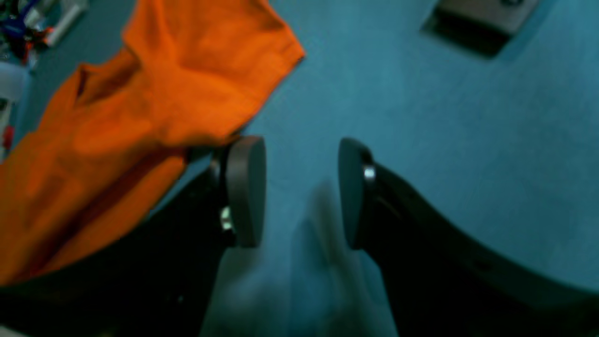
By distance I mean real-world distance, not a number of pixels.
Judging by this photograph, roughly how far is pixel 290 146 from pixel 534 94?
12.7 centimetres

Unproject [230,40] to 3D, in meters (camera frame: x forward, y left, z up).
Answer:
(0.200, 0.055, 0.100)

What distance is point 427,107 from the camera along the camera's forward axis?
0.134 m

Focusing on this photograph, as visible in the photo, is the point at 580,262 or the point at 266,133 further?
the point at 266,133

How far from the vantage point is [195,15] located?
0.207 meters

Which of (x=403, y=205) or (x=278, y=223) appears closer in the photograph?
(x=403, y=205)

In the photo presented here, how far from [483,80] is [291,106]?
0.107 metres

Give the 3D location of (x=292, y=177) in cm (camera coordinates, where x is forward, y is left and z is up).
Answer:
(16.5, 0.5, -0.6)

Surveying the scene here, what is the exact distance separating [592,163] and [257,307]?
0.595ft

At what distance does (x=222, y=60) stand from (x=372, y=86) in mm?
120

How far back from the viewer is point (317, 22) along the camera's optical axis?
0.579 ft

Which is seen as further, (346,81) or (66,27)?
(66,27)

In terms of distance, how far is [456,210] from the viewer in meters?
0.121

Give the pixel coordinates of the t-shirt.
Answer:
(141, 116)

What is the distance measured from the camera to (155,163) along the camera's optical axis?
0.731 ft

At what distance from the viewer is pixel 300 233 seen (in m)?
0.156

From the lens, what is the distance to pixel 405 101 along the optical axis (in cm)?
14.0

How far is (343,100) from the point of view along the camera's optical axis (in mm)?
157
